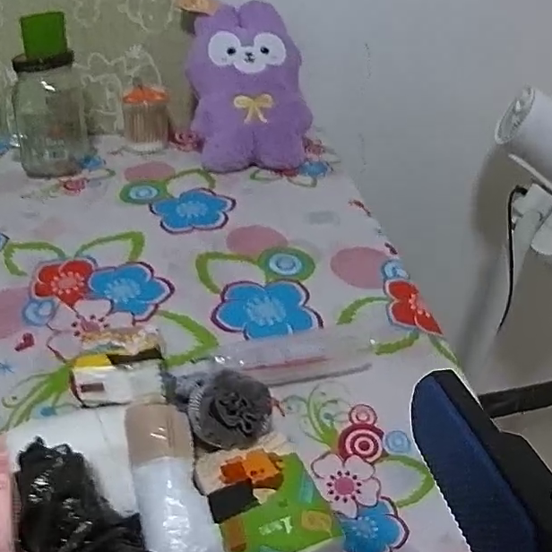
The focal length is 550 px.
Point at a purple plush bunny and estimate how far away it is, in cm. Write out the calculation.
Location: (243, 63)
Opposite edges: (196, 93), (299, 82)
Size in the image = √((299 − 196)² + (93 − 82)²) = 104 px
Actual size ≈ 12.1 cm
Distance from the camera = focal length × actual size ÷ size in the image = 550 × 12.1 ÷ 104 = 64.0 cm
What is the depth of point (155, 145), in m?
0.696
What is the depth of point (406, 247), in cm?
87.0
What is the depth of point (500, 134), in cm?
66.9
